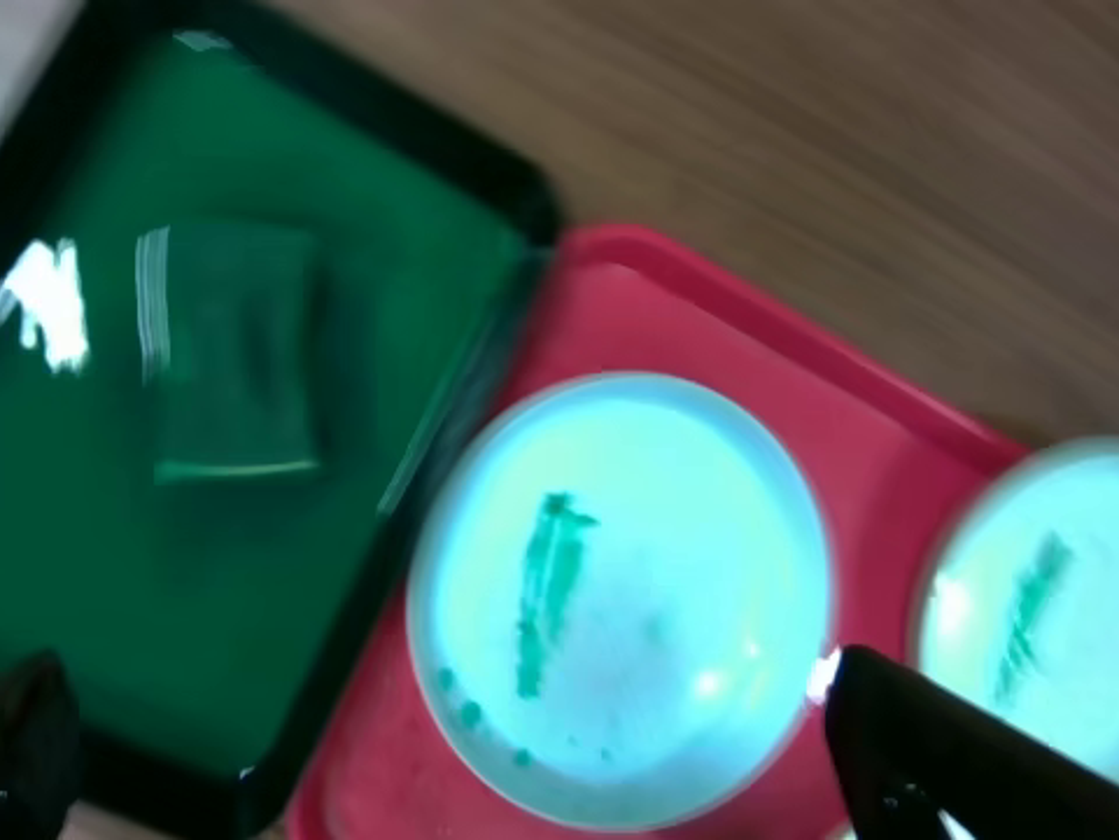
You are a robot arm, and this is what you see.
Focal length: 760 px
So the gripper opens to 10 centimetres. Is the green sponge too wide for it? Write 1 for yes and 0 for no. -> 0
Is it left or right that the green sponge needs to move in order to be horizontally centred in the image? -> Right.
